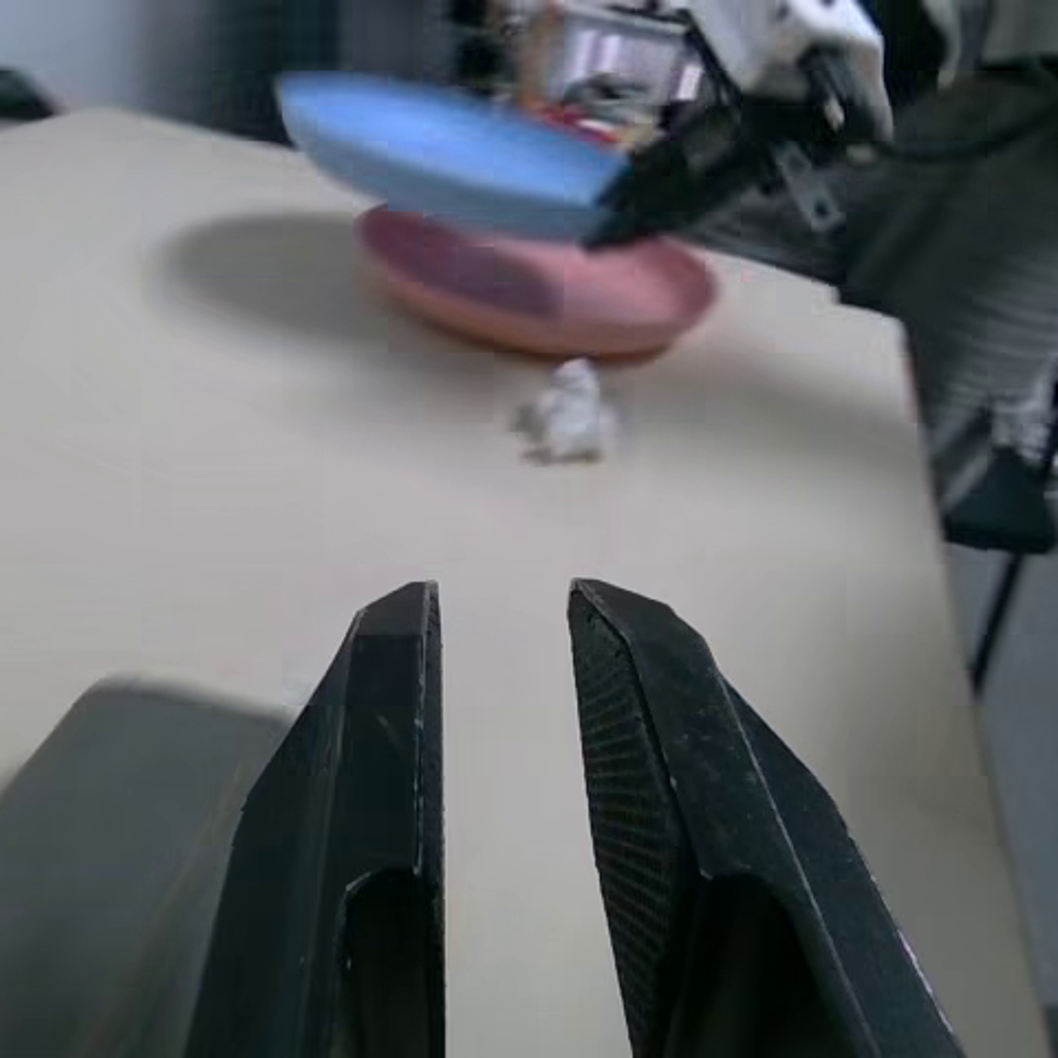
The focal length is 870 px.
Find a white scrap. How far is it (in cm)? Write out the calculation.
Position in the image: (567, 424)
Edge pixels: (551, 387), (585, 459)
Span in pixels = sqrt((585 - 551)^2 + (459 - 387)^2) = 80 px
True span ≈ 3.3 cm
Depth = focal length * true span / span in pixels = 870 * 3.3 / 80 = 35.9 cm
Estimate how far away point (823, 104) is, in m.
0.321
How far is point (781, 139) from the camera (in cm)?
33.1
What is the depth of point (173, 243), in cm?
45.7
